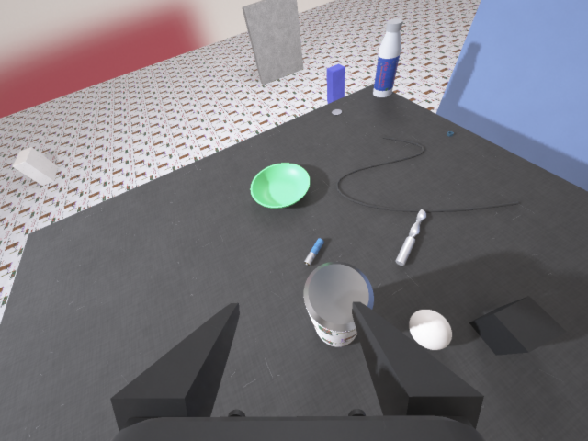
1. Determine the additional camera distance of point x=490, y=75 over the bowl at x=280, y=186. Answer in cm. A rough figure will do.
21 cm
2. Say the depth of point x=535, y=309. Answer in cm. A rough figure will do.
21 cm
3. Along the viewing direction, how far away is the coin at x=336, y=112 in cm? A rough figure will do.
53 cm
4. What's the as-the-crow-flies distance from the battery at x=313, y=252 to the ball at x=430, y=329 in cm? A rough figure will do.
16 cm
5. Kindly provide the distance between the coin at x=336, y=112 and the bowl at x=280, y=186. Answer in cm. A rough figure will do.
26 cm
